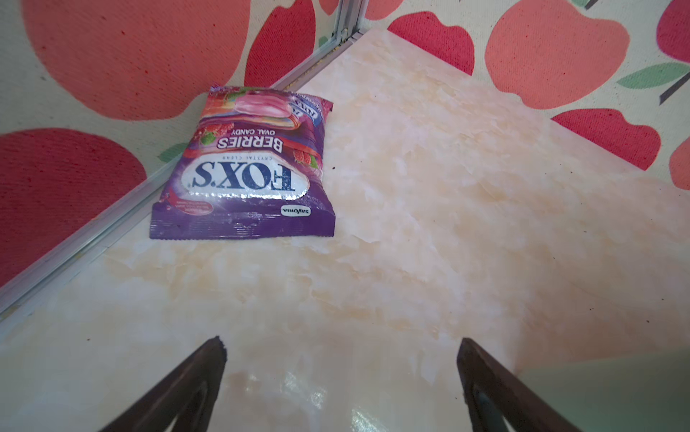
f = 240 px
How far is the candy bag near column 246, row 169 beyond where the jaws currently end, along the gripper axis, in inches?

4.6 in

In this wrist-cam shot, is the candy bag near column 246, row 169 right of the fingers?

No

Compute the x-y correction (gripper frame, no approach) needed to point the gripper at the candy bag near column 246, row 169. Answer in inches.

2.8 in left, 1.3 in up

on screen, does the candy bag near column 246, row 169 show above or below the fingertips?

Above

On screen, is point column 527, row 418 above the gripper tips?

No

